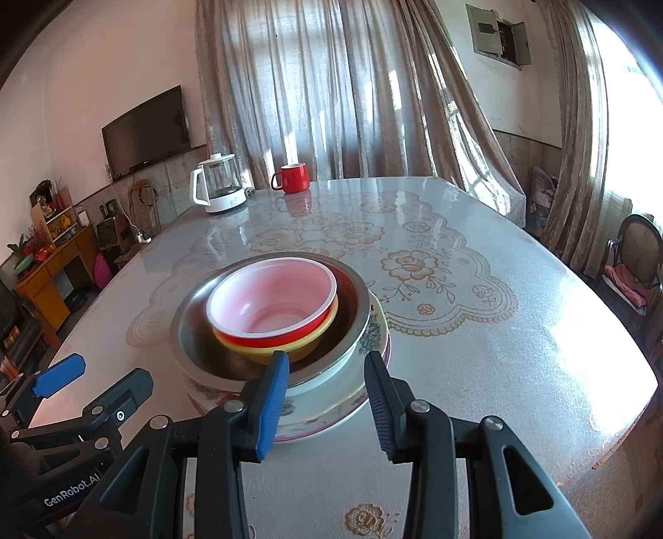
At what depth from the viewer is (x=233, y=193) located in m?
0.676

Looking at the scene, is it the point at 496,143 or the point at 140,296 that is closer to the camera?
the point at 140,296

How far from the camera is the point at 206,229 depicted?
60.3 cm

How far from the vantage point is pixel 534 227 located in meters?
1.772

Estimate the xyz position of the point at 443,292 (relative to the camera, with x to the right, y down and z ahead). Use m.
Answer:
(0.153, 0.004, 0.308)

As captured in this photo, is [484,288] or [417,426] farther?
[484,288]

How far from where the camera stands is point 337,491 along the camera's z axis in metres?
0.141

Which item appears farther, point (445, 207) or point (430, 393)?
point (445, 207)

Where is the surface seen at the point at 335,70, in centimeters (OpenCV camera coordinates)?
(6.4, -153.9, 129.8)

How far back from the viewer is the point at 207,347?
0.202m

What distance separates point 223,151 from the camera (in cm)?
164.7

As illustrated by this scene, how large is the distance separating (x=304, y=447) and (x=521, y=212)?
7.396ft

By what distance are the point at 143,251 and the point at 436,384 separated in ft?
2.361

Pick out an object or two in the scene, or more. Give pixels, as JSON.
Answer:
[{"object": "chair", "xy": [638, 265]}]

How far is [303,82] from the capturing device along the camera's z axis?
4.420 ft

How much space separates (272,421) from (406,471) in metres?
0.135

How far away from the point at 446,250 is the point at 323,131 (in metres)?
1.631

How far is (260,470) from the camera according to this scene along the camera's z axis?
0.515ft
